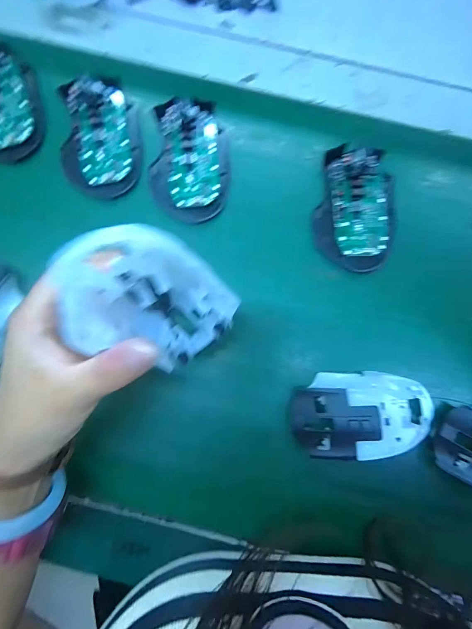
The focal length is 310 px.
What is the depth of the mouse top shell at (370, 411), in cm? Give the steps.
Edge pixels: (288, 416), (433, 416)
Real span ≈ 11.9 cm
Apparent span = 433 − 288 = 145 px
Depth = focal length × real span ÷ apparent span = 310 × 11.9 ÷ 145 = 25.4 cm
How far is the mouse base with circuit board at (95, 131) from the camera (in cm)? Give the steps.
Edge pixels: (99, 76), (103, 199)
Real span ≈ 11.4 cm
Apparent span = √((103 − 99)² + (199 − 76)²) = 123 px
Depth = focal length × real span ÷ apparent span = 310 × 11.4 ÷ 123 = 28.7 cm
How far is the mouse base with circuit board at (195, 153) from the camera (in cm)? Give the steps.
Edge pixels: (195, 99), (187, 223)
Real span ≈ 11.6 cm
Apparent span = √((195 − 187)² + (223 − 99)²) = 124 px
Depth = focal length × real span ÷ apparent span = 310 × 11.6 ÷ 124 = 29.0 cm
